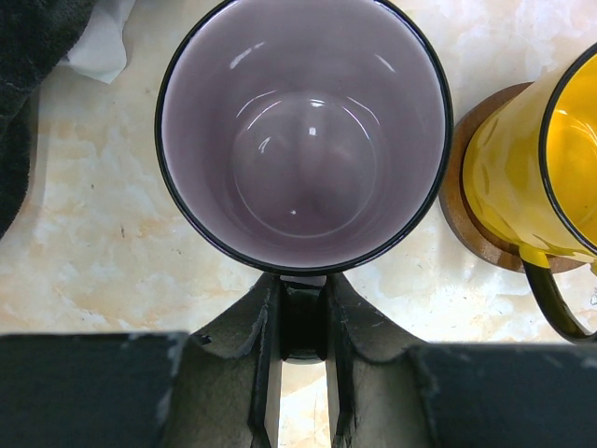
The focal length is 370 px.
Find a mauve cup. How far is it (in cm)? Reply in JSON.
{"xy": [303, 116], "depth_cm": 17.6}
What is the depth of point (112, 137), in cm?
22.5
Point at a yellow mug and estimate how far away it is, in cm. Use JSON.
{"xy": [529, 168], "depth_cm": 13.4}
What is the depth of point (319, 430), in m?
0.22
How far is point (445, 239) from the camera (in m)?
0.22
